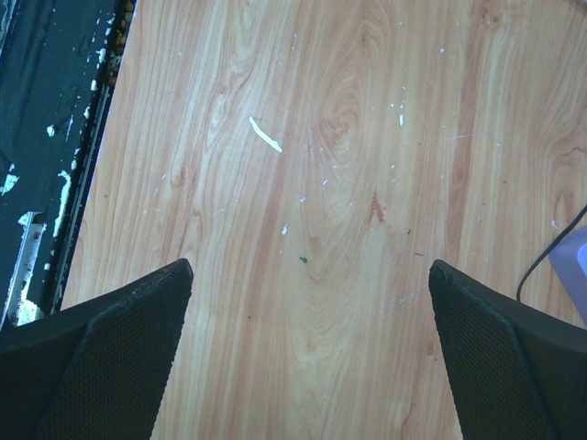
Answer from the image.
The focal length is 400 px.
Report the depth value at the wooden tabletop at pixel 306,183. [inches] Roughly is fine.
Roughly 12 inches.
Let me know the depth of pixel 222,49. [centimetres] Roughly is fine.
Around 30 centimetres.
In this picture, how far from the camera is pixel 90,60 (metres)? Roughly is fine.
I'd say 0.29 metres.
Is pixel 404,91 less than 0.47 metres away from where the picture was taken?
Yes.
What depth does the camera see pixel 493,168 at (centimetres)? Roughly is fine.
Maybe 30 centimetres.
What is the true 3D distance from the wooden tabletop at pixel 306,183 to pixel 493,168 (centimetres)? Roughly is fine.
That's roughly 15 centimetres.
